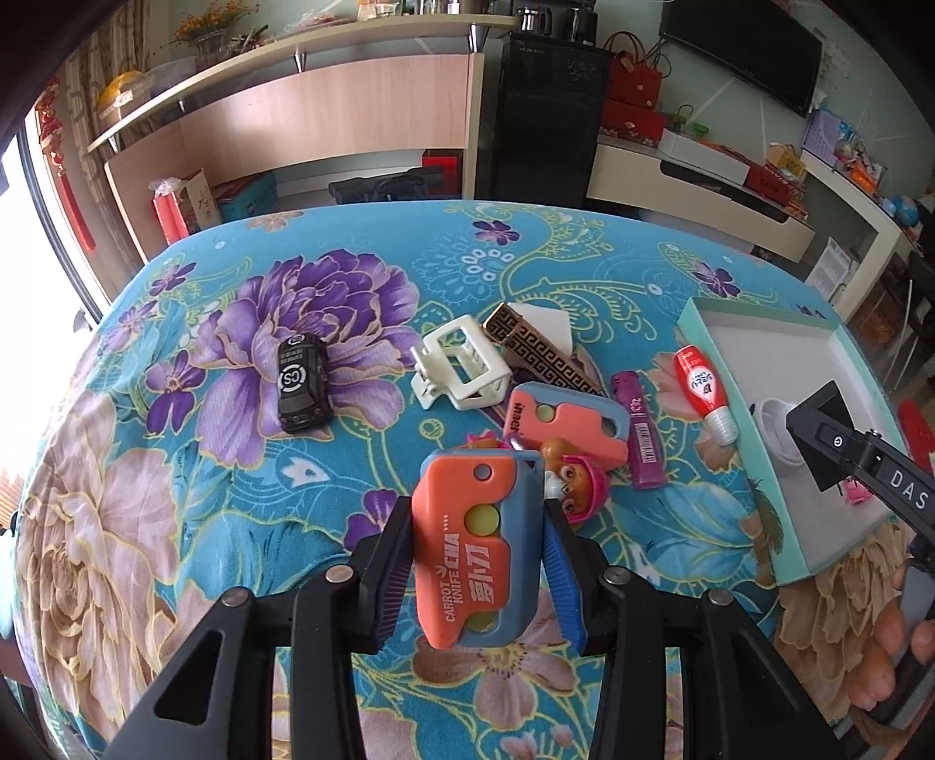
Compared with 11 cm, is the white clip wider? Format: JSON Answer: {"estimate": false}
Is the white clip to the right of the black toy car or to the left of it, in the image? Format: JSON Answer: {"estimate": "right"}
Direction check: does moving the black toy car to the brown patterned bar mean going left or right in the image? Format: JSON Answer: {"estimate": "right"}
